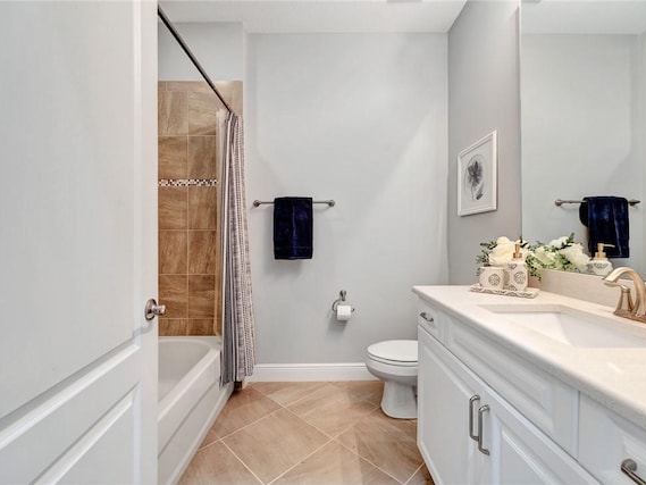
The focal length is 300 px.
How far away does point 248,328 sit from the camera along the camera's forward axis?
6.45 ft

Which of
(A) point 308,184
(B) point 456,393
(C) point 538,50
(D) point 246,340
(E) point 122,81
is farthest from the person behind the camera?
(A) point 308,184

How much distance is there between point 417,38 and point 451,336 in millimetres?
2250

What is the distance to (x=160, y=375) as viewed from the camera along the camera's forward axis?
1.78 meters

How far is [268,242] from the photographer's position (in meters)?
2.32

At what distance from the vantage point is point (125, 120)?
75cm

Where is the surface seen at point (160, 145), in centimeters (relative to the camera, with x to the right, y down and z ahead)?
(-113, -67, 210)

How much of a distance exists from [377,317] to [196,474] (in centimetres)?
146

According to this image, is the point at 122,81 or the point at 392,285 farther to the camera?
the point at 392,285

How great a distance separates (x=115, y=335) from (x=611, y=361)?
1.05 meters

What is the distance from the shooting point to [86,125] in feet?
2.02

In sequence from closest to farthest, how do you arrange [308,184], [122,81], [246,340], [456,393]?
[122,81], [456,393], [246,340], [308,184]

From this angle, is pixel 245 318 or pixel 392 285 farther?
pixel 392 285

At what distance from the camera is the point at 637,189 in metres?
0.96

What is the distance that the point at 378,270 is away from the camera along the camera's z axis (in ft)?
7.64

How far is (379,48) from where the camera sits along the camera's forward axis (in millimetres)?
2281

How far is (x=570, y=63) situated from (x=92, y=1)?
159 centimetres

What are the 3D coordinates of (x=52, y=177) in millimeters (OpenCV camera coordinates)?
(-476, -114, 534)

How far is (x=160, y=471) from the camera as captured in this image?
3.98 ft

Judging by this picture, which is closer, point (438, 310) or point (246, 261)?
point (438, 310)

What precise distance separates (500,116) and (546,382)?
59.5 inches

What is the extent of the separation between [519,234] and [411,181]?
0.99 metres

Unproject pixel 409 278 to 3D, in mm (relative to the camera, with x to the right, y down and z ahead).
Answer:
(669, 282, 2324)
